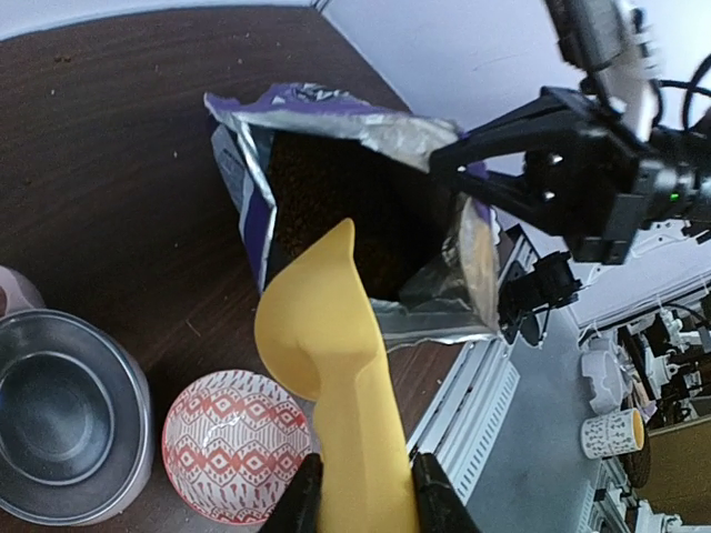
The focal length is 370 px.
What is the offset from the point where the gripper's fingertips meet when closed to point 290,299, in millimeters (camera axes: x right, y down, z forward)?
(-27, -46, 33)

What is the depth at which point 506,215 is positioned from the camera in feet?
2.552

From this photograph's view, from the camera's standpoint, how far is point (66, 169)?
277 mm

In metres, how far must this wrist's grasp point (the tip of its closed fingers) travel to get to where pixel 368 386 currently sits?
0.024

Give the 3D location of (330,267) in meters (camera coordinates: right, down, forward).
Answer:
(-0.012, -0.004, 0.129)

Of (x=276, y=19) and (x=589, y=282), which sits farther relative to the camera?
(x=276, y=19)

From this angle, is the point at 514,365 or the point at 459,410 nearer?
the point at 459,410

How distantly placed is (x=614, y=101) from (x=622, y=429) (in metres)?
0.673

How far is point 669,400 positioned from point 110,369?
4981 mm

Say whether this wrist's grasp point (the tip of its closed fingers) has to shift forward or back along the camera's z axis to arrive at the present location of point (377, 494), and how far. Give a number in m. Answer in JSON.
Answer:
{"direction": "back", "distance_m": 0.023}

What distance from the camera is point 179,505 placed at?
0.238m

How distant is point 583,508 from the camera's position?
55.7 centimetres

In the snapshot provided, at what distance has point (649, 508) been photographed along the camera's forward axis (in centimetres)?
67.9

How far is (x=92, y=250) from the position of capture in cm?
27.4

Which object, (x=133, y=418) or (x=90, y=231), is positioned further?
(x=90, y=231)

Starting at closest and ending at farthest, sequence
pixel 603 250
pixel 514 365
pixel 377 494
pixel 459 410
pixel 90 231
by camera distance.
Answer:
pixel 377 494 → pixel 603 250 → pixel 90 231 → pixel 459 410 → pixel 514 365

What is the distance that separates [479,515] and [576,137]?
0.462 m

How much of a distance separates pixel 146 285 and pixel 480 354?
0.452m

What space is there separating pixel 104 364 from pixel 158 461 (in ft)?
0.311

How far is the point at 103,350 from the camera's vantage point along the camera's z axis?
207mm

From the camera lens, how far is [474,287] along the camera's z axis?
218 millimetres

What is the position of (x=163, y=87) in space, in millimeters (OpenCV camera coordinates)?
(-254, -240, 383)

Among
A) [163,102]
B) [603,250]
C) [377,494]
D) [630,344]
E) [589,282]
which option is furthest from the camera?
[630,344]

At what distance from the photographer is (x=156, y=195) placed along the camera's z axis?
0.332 metres

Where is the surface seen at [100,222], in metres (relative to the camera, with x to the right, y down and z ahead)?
(-0.247, -0.051, 0.287)

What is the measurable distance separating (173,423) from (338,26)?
0.839 meters

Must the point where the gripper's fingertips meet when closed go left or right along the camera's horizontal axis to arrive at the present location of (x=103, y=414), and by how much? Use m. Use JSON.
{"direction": "left", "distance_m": 0.192}
